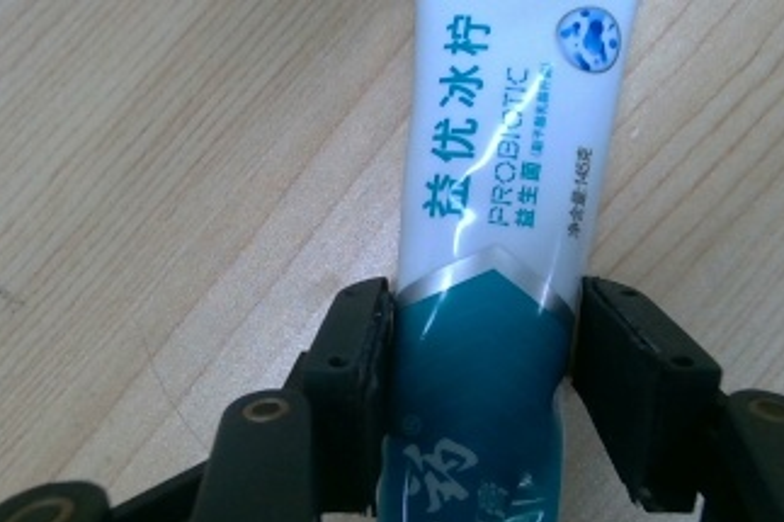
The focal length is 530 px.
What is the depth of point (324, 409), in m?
0.069
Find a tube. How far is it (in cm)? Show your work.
Position in the image: (520, 59)
Opposite edges: (395, 282), (577, 296)
Apparent size = √((577 − 395)² + (296 − 282)²) = 183 px
Real size ≈ 3.0 cm
Depth = focal length × real size ÷ apparent size = 530 × 3.0 ÷ 183 = 8.7 cm
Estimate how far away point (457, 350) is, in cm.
8.1
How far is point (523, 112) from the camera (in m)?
0.093
